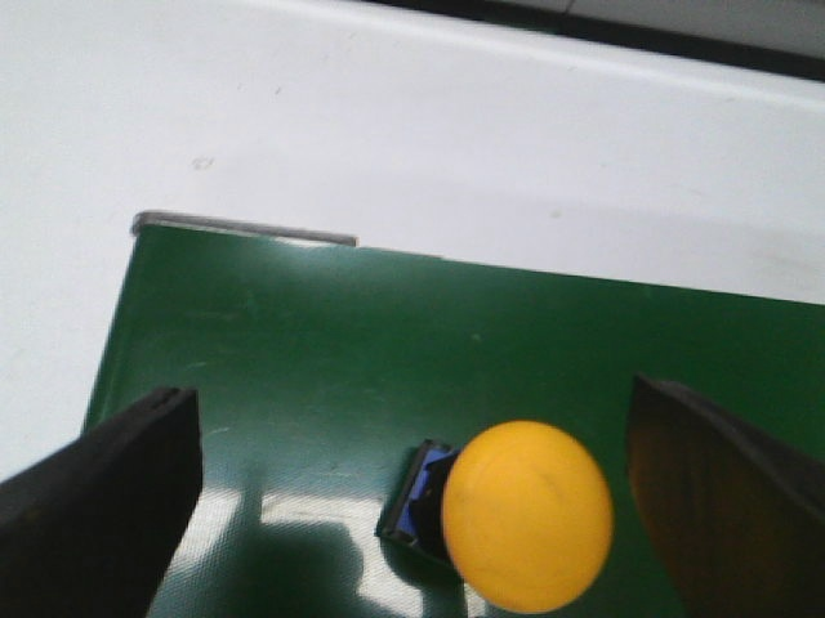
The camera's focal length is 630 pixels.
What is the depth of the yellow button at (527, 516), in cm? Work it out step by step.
Real size ≈ 3.7 cm
Edge pixels: (441, 516), (612, 516)
Apparent size = 612 - 441 = 171 px
Distance from the camera = focal length * real size / apparent size = 630 * 3.7 / 171 = 13.6 cm
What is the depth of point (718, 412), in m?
0.087
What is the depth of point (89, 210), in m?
0.295
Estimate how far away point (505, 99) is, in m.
0.351
